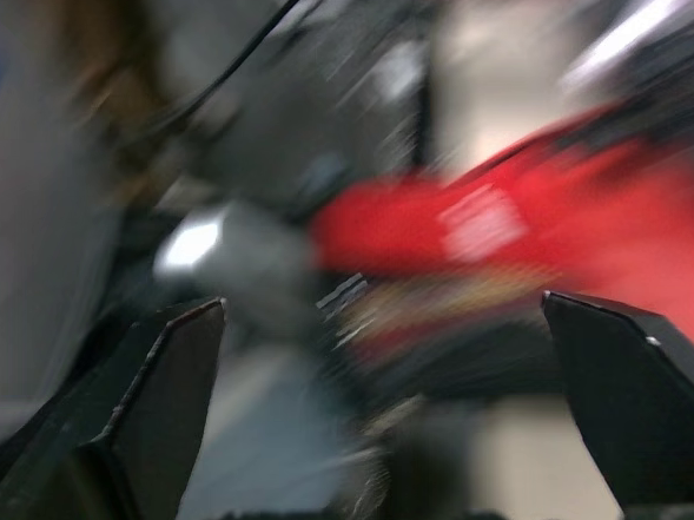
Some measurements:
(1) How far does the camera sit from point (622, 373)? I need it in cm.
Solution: around 7.9cm
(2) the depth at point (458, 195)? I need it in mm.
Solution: around 252mm
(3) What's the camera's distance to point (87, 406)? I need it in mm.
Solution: around 61mm
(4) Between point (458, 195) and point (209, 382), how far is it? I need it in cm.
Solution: around 19.0cm
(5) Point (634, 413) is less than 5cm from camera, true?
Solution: no
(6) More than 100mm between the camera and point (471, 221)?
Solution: yes
